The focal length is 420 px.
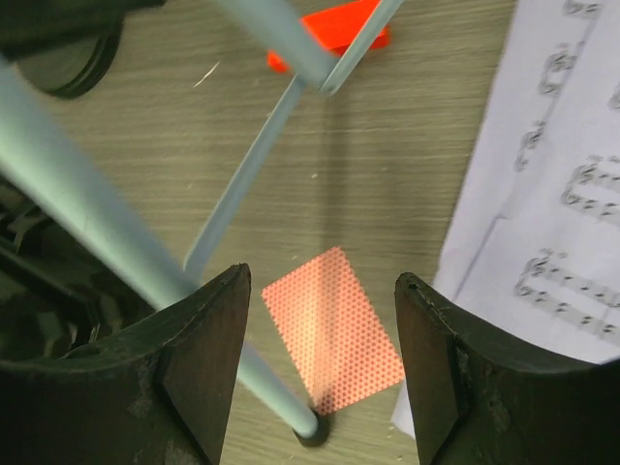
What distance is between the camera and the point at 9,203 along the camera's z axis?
1.068 ft

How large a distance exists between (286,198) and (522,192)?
139 millimetres

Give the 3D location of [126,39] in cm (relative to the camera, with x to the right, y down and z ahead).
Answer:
(-14.5, -15.3, 33.5)

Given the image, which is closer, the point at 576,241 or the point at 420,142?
the point at 576,241

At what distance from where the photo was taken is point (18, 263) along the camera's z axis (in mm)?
280

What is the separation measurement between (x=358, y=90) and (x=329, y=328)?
147 millimetres

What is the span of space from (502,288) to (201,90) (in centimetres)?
23.8

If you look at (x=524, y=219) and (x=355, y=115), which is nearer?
(x=524, y=219)

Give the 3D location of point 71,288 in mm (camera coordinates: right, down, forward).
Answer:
(-150, 35, 268)

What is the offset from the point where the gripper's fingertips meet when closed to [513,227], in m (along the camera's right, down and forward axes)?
(0.104, -0.020, 0.066)

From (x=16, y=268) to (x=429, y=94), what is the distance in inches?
11.06

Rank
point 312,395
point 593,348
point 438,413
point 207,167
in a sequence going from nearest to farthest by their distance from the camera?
point 438,413, point 593,348, point 312,395, point 207,167

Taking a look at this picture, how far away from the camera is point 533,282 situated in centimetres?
20.8

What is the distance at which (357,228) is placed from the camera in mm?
252

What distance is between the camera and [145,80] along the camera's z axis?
325mm

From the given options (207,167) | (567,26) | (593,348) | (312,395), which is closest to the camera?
(593,348)

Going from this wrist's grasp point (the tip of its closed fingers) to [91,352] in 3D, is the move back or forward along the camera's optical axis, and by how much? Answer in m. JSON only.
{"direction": "back", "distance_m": 0.072}

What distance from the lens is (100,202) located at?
100 millimetres

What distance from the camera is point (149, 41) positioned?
325mm

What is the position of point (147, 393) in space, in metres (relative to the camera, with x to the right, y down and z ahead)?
(-0.026, 0.026, 0.068)

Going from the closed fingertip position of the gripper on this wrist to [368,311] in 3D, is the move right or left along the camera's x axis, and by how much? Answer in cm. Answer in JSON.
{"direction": "right", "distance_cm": 3.2}

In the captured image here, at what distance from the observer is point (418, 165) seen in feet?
0.785

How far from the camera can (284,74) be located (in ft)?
0.907

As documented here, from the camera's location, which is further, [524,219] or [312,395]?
[312,395]

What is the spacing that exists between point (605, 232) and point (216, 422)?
0.638ft

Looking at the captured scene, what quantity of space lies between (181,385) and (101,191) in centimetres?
4.9

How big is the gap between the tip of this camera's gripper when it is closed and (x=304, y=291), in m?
0.117
